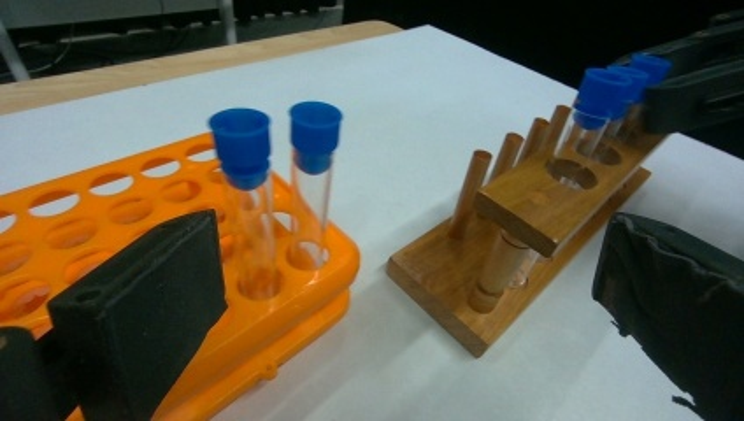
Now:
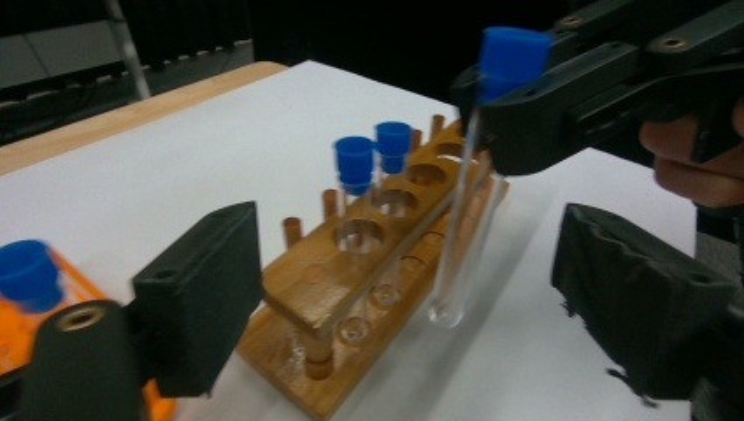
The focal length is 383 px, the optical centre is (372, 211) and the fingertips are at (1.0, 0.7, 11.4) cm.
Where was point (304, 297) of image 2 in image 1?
[533, 215]
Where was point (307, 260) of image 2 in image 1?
[528, 184]
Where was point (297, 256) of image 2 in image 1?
[517, 179]
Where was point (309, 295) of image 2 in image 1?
[538, 215]
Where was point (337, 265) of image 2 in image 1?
[558, 195]
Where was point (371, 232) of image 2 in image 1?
[575, 177]
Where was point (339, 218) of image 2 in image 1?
[552, 154]
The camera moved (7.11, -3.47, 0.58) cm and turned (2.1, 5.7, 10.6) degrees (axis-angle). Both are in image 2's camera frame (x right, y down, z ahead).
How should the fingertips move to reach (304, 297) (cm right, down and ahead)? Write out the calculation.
Same point in image 1: (533, 215)
Lens distortion: small
With the camera's turn undone = (533, 215) rotated by (-2.1, -5.7, -10.6) degrees = (489, 203)
Parallax in x = 489 − 304 = 185 px
Pixels from centre = 489 − 372 = 117 px
Depth = (focal length × move right − pixels from centre × move ahead) / parallax = (383 × 7.11 − 117 × 0.58) / 185 = (2723.13 − 67.86) / 185 = 2655.27 / 185 = 14.4 cm
Right of the camera = (x − centre x) × depth / focal length = (304 − 372) × 14.4 / 383 = -2.6 cm
Down from the camera = (y − centre y) × depth / focal length = (297 − 211) × 14.4 / 383 = 3.2 cm
Offset = (right, down, depth) − fingertips = (-2.6, 3.2, 14.4) − (1.0, 0.7, 11.4) = (-3.6, 2.5, 3.0) cm
Is that point where the fingertips would close? no
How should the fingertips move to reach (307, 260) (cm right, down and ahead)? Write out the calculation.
Same point in image 1: (528, 184)
Lens distortion: small
With the camera's turn undone = (528, 184) rotated by (-2.1, -5.7, -10.6) degrees = (479, 175)
Parallax in x = 479 − 307 = 172 px
Pixels from centre = 479 − 372 = 107 px
Depth = (focal length × move right − pixels from centre × move ahead) / parallax = (383 × 7.11 − 107 × 0.58) / 172 = (2723.13 − 62.06) / 172 = 2661.07 / 172 = 15.5 cm
Right of the camera = (x − centre x) × depth / focal length = (307 − 372) × 15.5 / 383 = -2.6 cm
Down from the camera = (y − centre y) × depth / focal length = (260 − 211) × 15.5 / 383 = 2.0 cm
Offset = (right, down, depth) − fingertips = (-2.6, 2.0, 15.5) − (1.0, 0.7, 11.4) = (-3.6, 1.3, 4.1) cm
Is that point where the fingertips would close? no
